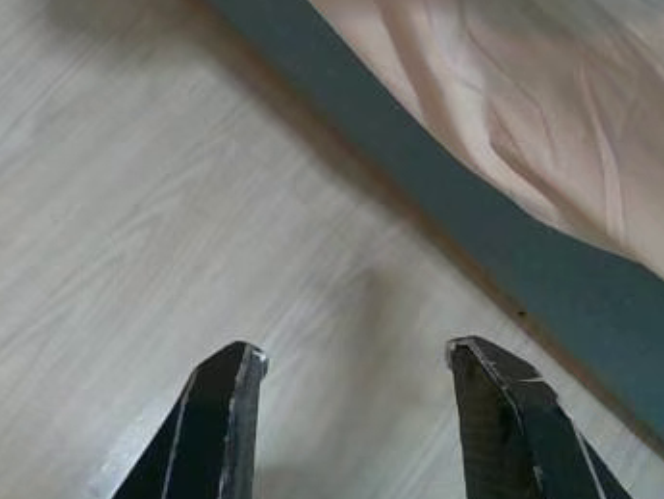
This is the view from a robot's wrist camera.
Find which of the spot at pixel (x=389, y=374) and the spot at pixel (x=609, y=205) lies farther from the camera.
the spot at pixel (x=389, y=374)
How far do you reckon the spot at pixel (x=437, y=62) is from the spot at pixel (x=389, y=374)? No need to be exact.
13 in
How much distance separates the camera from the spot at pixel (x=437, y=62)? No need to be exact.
21 in
